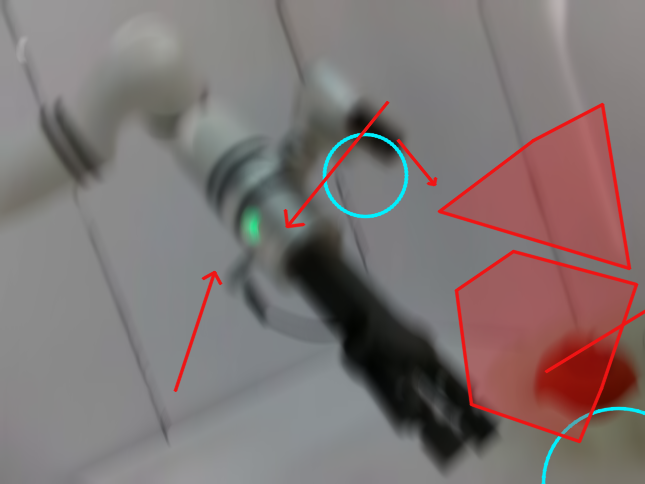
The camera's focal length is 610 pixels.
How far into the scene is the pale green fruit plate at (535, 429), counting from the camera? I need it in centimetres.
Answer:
About 55.7 cm
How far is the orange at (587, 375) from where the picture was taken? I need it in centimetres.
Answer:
About 52.4 cm
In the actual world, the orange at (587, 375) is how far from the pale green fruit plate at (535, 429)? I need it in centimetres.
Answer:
About 7.2 cm
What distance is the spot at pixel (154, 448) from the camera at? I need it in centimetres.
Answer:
About 86.1 cm
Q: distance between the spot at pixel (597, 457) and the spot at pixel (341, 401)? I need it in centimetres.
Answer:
About 36.9 cm
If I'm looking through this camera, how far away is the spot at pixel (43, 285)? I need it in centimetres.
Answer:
About 85.7 cm
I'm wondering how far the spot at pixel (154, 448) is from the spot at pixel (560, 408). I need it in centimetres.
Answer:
About 58.5 cm
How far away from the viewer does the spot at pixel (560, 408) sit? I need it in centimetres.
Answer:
About 49.6 cm
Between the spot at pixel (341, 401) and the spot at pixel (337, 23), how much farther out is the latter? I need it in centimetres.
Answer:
About 12.8 cm
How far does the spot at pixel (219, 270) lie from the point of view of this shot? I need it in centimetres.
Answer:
About 96.1 cm
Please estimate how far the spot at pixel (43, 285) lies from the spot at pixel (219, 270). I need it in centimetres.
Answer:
About 24.7 cm
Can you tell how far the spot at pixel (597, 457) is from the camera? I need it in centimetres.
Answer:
About 48.8 cm
